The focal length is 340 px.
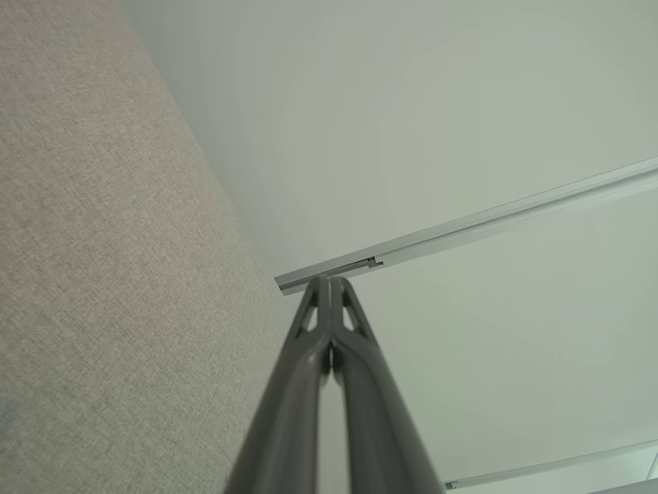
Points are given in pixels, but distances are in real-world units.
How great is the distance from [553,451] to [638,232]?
891 mm

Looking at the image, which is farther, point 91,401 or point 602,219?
point 602,219

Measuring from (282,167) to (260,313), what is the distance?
0.400m

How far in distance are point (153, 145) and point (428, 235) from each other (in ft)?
2.047

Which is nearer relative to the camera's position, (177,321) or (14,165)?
(14,165)

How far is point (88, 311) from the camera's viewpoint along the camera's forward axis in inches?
7.07

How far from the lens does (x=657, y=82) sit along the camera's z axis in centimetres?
59.3

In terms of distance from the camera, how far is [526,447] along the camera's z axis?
115.1cm

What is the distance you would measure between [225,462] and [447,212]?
0.662 m

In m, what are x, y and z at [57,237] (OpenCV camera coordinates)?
(-0.145, -0.005, 0.178)

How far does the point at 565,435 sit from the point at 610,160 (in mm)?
983

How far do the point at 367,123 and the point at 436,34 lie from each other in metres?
0.185

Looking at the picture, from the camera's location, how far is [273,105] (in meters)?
0.647

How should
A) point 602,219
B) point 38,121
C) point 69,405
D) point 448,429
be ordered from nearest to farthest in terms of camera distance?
1. point 69,405
2. point 38,121
3. point 602,219
4. point 448,429

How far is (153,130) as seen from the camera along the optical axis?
0.308 meters

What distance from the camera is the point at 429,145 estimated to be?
68.1 centimetres

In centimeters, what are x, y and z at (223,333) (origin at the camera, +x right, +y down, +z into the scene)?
(-9.3, 7.5, 29.0)

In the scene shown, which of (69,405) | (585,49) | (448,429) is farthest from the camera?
(448,429)

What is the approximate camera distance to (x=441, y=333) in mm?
914

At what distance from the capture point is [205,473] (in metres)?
0.216

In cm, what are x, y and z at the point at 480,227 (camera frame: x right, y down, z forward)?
(34.6, -4.5, 77.0)

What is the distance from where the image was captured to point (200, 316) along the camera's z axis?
269 mm

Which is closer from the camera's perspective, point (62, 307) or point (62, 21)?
point (62, 307)
